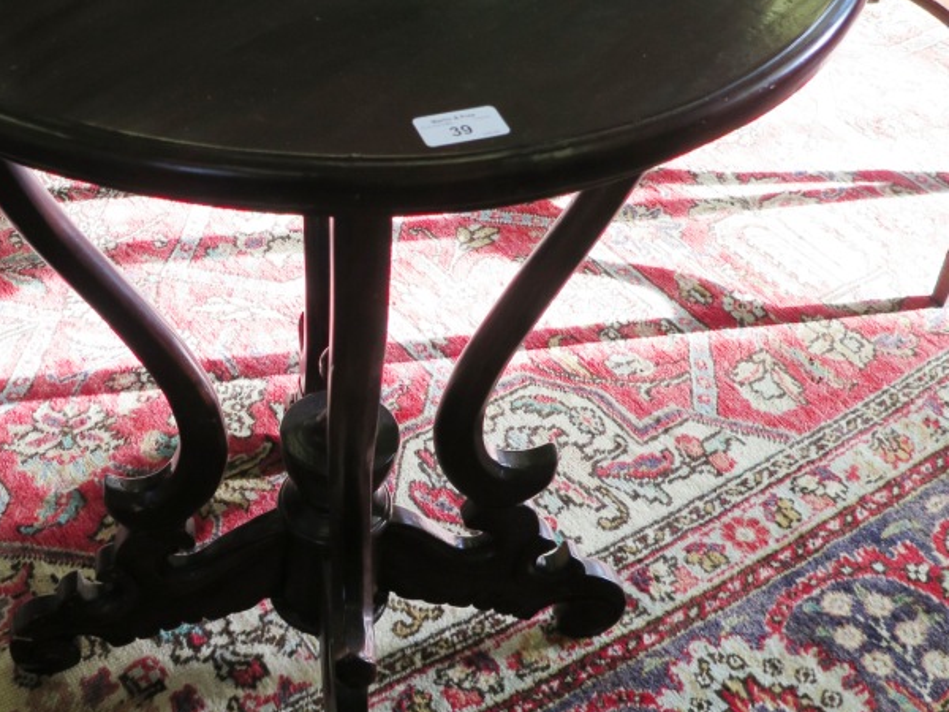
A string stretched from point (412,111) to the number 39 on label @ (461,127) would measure 2.7cm.
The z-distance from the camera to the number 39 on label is 104.6cm.
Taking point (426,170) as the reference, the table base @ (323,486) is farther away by 35.3cm.
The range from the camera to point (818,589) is 152.6cm.
